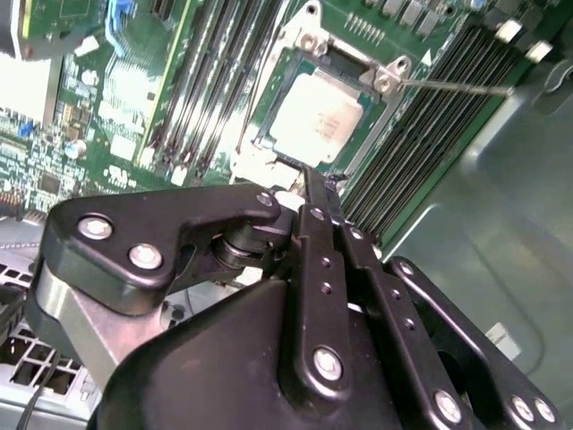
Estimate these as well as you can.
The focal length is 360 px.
**Question:** Camera-to-pixel column 362, row 298 range (centimeters)?
**Answer:** 9.8

**Question:** Please report the distance between the lens and pixel column 353, row 175. [centimeters]
**Answer:** 22.2

**Question:** what depth is pixel column 386, row 212 at
[centimeters]
**Answer:** 23.6

**Question:** Let me know the depth of pixel column 223, row 351. [centimeters]
**Answer:** 6.2

